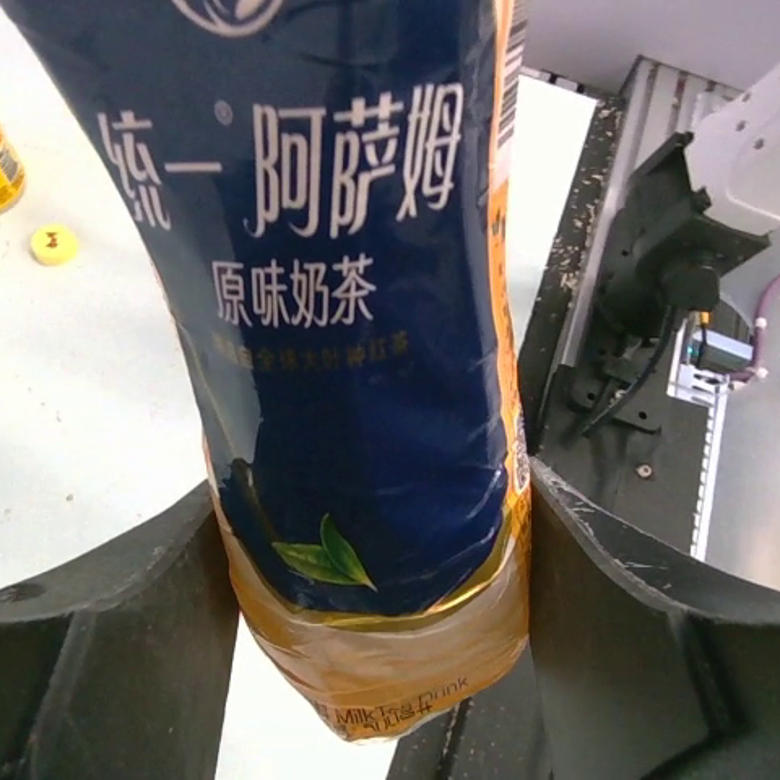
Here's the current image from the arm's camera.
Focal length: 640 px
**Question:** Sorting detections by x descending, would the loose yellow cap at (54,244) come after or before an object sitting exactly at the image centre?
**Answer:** After

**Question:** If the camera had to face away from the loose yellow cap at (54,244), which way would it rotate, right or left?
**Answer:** Right

